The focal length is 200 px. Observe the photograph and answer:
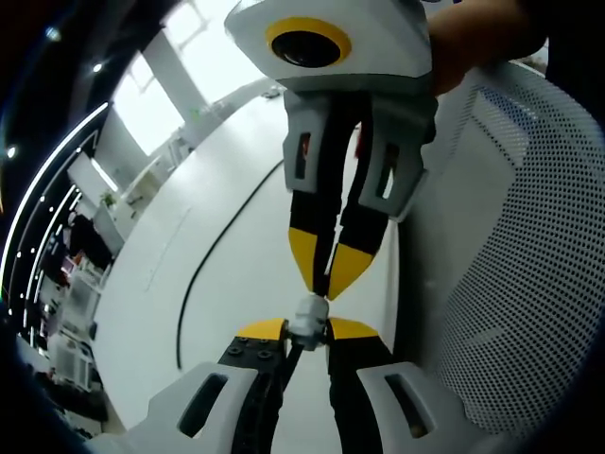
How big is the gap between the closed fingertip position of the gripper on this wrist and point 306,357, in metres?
0.119

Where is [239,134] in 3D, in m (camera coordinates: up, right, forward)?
(0.455, -0.318, 0.857)

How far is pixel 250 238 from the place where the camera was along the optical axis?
1.162ft

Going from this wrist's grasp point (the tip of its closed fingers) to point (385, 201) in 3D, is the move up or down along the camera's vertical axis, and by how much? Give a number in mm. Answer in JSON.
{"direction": "up", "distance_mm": 71}

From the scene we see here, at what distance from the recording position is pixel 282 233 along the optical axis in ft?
1.093

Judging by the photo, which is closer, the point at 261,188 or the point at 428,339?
the point at 428,339

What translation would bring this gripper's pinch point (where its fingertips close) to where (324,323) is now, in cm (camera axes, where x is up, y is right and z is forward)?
(0.6, 0.7, -1.2)

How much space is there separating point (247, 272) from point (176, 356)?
8.45 inches

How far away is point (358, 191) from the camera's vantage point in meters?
0.098

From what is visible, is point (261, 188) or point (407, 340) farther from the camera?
point (261, 188)

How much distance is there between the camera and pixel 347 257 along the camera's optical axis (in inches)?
4.23

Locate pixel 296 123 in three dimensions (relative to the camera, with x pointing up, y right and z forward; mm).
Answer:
(61, -5, 105)

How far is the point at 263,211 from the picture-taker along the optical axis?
391 mm

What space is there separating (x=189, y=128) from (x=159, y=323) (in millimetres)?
1478

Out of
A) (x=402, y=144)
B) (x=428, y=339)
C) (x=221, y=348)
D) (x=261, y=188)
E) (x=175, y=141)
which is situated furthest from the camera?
(x=175, y=141)

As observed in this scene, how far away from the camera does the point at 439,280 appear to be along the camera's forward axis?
187mm

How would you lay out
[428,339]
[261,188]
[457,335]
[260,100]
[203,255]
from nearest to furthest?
[457,335], [428,339], [203,255], [261,188], [260,100]

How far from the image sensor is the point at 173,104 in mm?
2069

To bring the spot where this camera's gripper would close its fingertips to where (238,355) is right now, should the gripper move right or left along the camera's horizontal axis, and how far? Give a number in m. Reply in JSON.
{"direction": "left", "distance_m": 0.030}

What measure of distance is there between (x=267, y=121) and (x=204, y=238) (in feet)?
2.172

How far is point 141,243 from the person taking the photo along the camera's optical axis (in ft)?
1.968

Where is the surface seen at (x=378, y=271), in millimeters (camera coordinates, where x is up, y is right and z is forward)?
(-52, 89, 229)

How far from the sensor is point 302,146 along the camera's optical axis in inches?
4.29

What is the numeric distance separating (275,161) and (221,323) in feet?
1.343

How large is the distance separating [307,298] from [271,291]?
6.67 inches

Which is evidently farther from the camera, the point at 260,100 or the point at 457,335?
the point at 260,100

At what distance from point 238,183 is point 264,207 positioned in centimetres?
16.7
